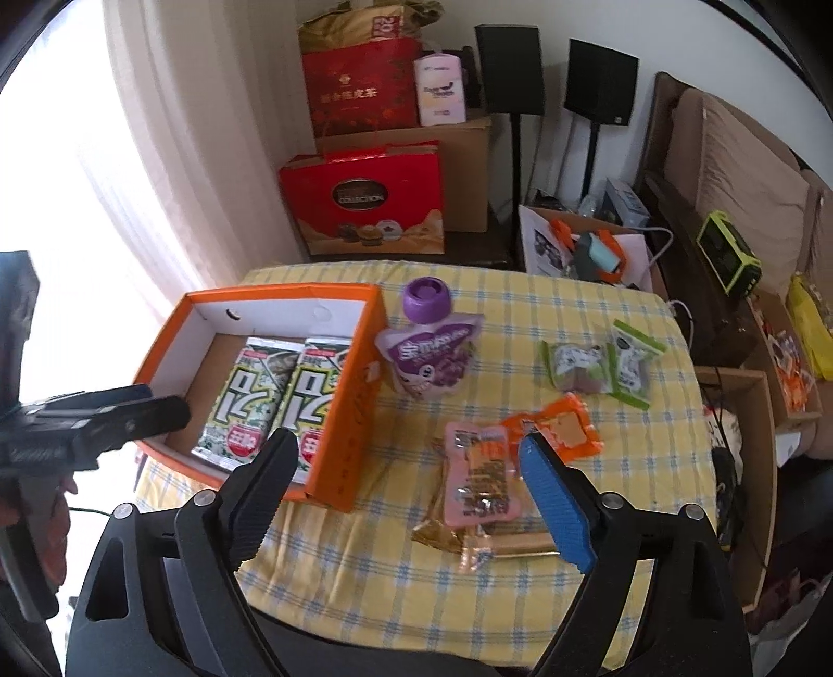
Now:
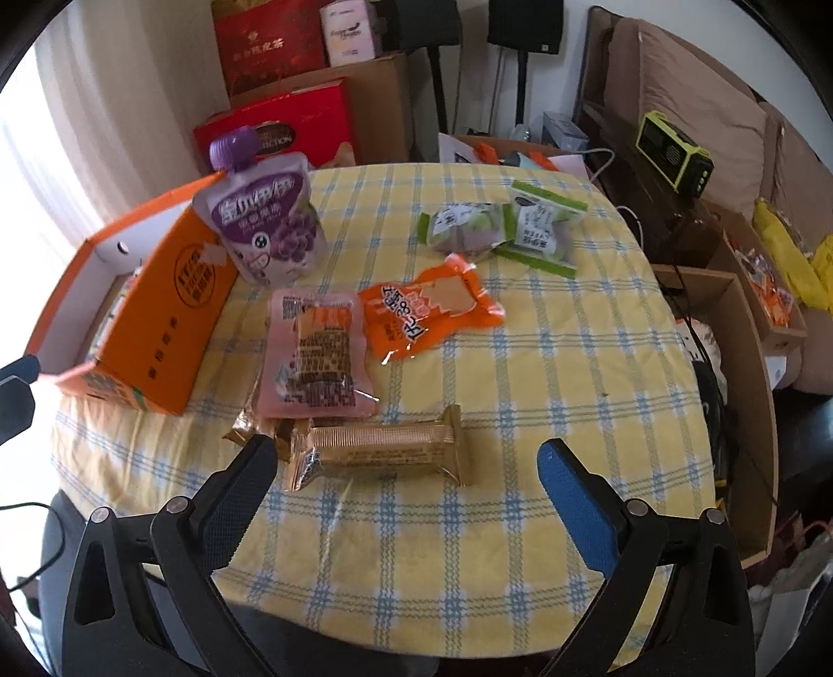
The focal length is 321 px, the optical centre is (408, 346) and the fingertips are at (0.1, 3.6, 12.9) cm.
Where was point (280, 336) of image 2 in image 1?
[455, 463]
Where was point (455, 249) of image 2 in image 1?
[572, 388]
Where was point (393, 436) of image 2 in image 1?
[539, 538]
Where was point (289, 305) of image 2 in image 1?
[460, 437]
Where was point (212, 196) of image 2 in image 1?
[393, 334]
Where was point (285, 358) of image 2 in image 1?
[460, 481]
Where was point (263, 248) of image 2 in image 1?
[427, 377]
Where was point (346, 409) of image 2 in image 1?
[499, 515]
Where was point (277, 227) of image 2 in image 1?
[441, 360]
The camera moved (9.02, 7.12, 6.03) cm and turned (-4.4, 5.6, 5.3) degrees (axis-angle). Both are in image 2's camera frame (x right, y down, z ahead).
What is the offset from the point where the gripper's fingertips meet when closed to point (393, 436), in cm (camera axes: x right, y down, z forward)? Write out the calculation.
Match in image 1: (539, 538)
Lens distortion: too large to triangulate
Depth ≈ 13.6 cm
Right of the camera = (x - centre x) * depth / focal length = (393 - 408) * 13.6 / 321 = -0.6 cm
Down from the camera = (y - centre y) * depth / focal length = (436 - 346) * 13.6 / 321 = 3.8 cm
From the fingertips = (right, down, depth) - fingertips = (-0.6, 3.8, 13.6) - (0.1, 3.6, 12.9) = (-0.7, 0.2, 0.7) cm
Between the fingers? maybe
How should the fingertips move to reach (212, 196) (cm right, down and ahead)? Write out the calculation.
Match in image 1: (393, 334)
Lens distortion: too large to triangulate
Depth ≈ 15.7 cm
Right of the camera ≈ -12.3 cm
Down from the camera ≈ -9.4 cm
From the fingertips = (right, down, depth) - fingertips = (-12.3, -9.4, 15.7) - (0.1, 3.6, 12.9) = (-12.4, -13.0, 2.8) cm
Between the fingers? no
